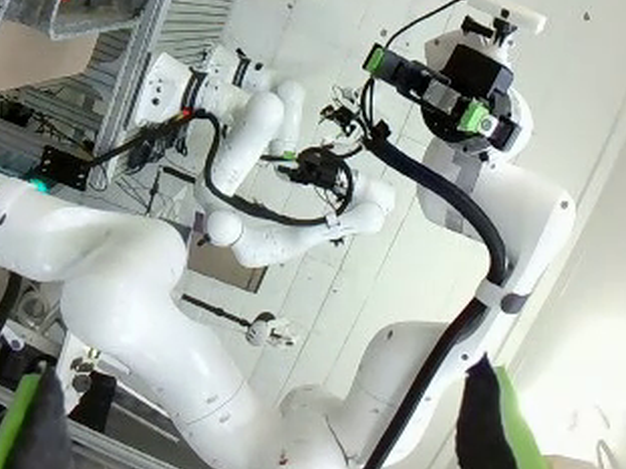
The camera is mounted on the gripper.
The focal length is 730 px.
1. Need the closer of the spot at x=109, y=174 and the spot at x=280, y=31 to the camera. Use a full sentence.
Of the spot at x=109, y=174 and the spot at x=280, y=31, the lower depth value goes to the spot at x=109, y=174.
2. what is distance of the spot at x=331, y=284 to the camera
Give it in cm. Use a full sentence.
The spot at x=331, y=284 is at a depth of 366 cm.
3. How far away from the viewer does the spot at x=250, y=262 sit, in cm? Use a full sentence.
The scene depth at the spot at x=250, y=262 is 188 cm.
